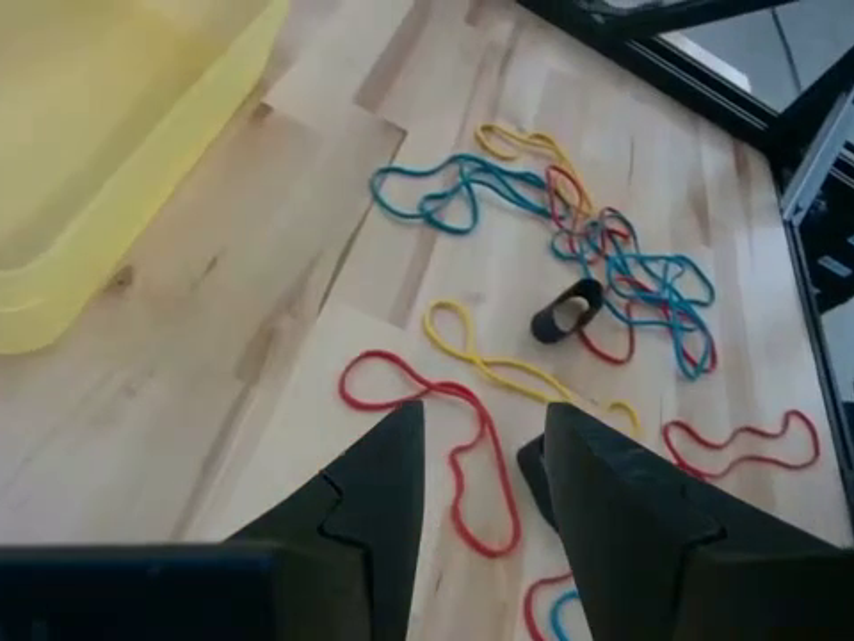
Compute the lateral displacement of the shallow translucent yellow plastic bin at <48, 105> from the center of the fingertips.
left 201 mm
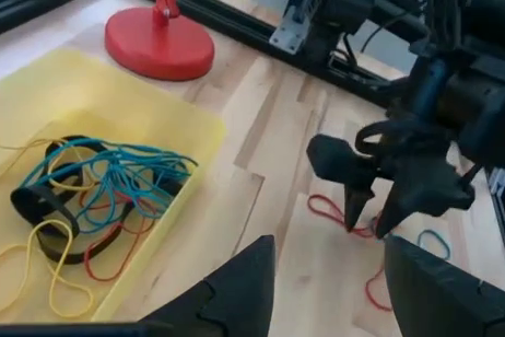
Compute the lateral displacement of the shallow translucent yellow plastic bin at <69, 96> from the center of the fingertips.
left 264 mm
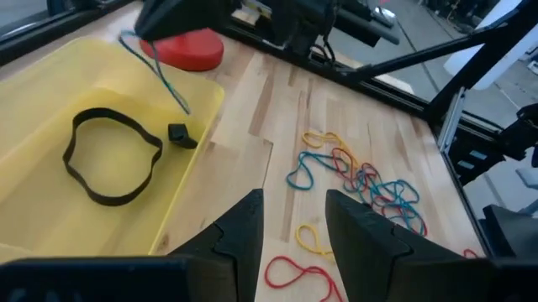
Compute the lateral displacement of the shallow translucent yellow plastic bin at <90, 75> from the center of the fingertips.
left 250 mm
